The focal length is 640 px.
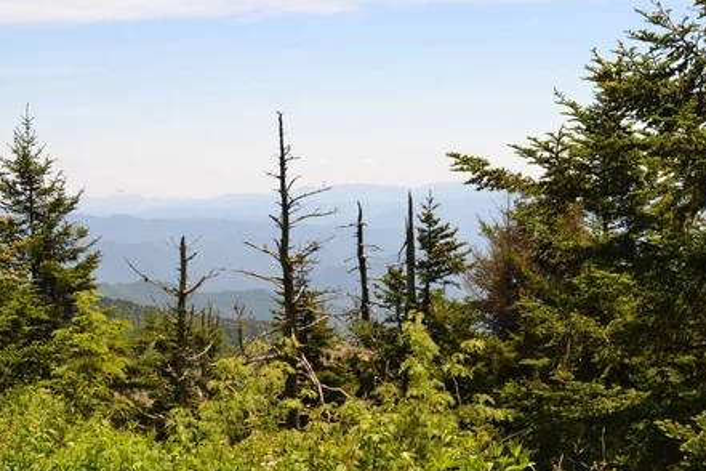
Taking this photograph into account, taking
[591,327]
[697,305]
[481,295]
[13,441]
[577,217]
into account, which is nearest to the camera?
[13,441]

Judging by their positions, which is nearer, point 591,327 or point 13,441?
point 13,441

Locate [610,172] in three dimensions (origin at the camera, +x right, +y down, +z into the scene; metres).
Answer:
(3.76, -0.94, 9.65)

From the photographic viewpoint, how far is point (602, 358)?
403 inches

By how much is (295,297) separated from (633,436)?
38.9 ft

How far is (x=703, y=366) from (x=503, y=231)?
1373cm

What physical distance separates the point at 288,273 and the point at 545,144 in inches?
427

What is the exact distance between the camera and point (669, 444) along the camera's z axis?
8.54m

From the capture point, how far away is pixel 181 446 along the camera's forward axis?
763 centimetres

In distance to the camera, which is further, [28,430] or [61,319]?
[61,319]

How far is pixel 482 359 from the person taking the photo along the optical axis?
1990 centimetres

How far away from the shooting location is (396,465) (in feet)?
18.4

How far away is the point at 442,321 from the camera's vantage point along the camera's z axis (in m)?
21.7

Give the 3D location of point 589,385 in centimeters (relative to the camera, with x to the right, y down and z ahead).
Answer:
(358, 226, 1015)

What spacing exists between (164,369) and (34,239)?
8640mm

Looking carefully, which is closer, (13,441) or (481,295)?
(13,441)

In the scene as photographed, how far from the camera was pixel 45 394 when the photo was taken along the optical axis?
334 inches

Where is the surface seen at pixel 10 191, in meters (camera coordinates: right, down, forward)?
(-14.22, -1.82, 25.87)

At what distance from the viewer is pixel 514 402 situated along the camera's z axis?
481 inches

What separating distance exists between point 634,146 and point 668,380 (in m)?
3.99

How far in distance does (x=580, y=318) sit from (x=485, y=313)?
418 inches

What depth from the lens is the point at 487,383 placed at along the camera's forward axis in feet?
64.0

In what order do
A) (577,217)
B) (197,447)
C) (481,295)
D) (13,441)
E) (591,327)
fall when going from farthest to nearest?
(481,295)
(577,217)
(591,327)
(197,447)
(13,441)
